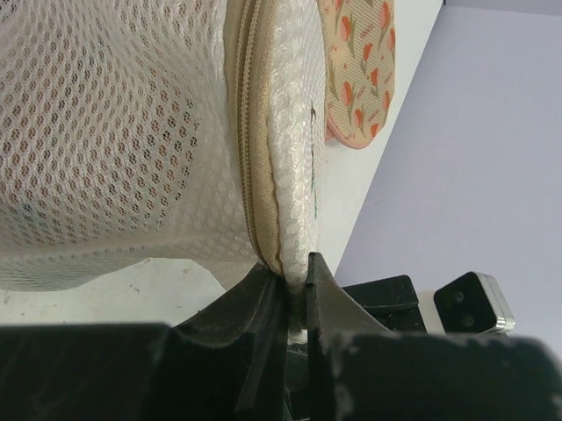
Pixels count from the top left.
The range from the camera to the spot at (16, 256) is 174 millimeters.
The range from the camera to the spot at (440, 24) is 800 millimeters.
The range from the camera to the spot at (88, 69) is 144 millimeters.
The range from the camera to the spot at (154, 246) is 157 millimeters.
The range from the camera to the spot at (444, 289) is 267 millimeters.
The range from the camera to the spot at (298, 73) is 110 millimeters.
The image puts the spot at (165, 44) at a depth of 126 millimeters.
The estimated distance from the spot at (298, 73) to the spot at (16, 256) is 150 millimeters.
